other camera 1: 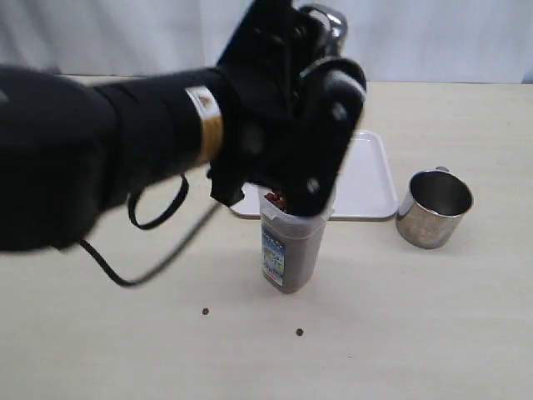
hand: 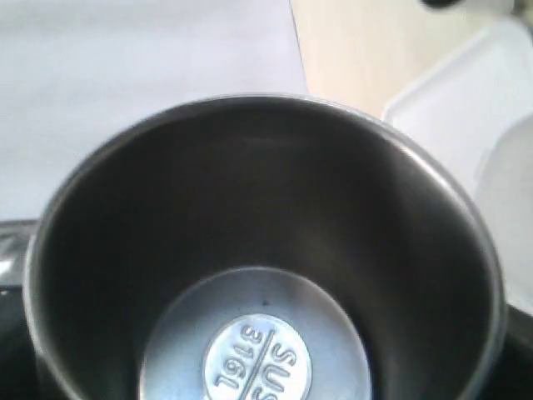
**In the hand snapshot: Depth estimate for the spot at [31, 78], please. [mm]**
Roughly 580mm from the viewpoint.

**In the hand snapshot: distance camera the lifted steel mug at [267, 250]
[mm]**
The lifted steel mug at [267, 250] sits about 111mm away.

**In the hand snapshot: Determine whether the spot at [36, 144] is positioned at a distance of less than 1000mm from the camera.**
yes

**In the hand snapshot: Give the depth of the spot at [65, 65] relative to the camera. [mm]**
598mm, roughly.

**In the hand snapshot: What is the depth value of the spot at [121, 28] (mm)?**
It's about 634mm away.

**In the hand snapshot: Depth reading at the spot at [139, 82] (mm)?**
The spot at [139, 82] sits about 625mm away.

